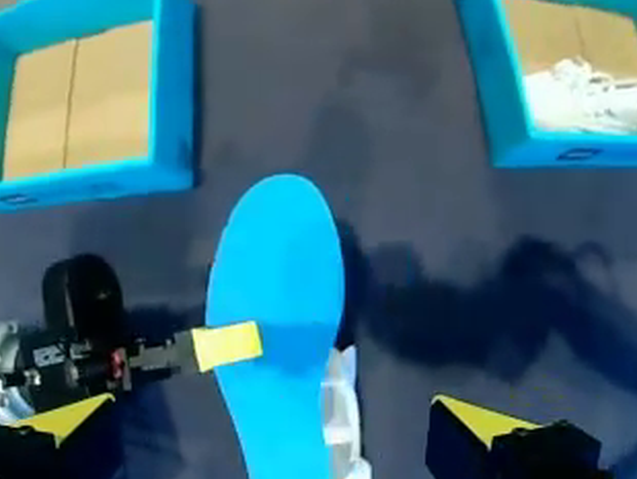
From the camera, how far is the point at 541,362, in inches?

20.9 in.

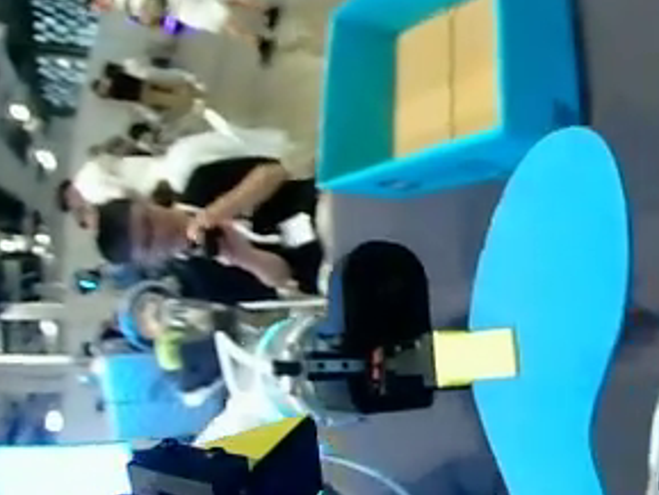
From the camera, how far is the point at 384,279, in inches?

12.4 in.

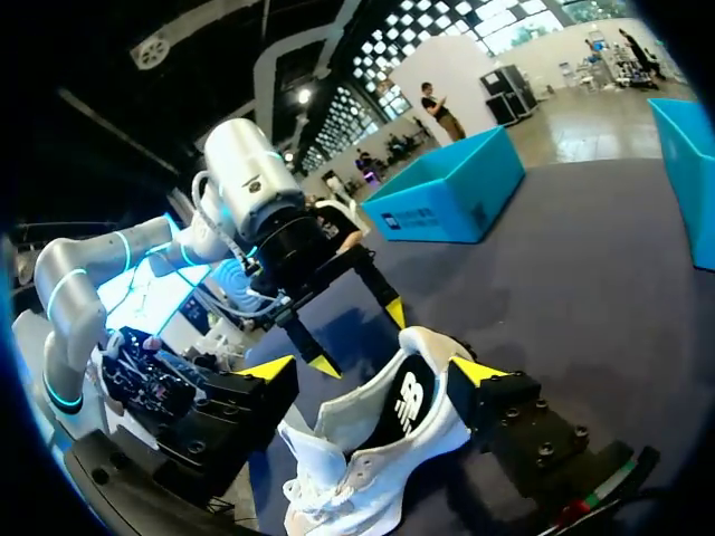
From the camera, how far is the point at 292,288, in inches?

9.7 in.

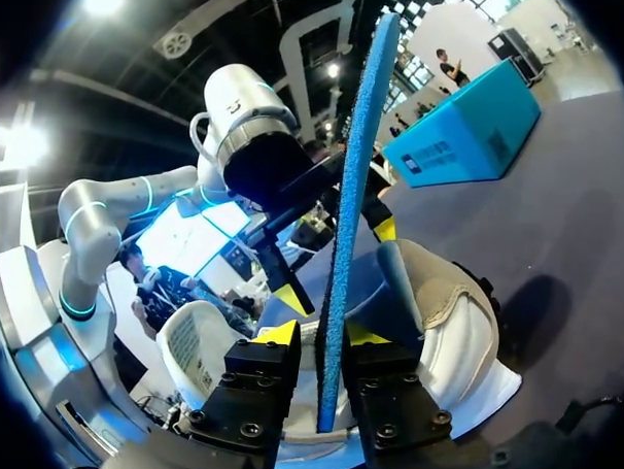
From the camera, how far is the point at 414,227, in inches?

14.8 in.

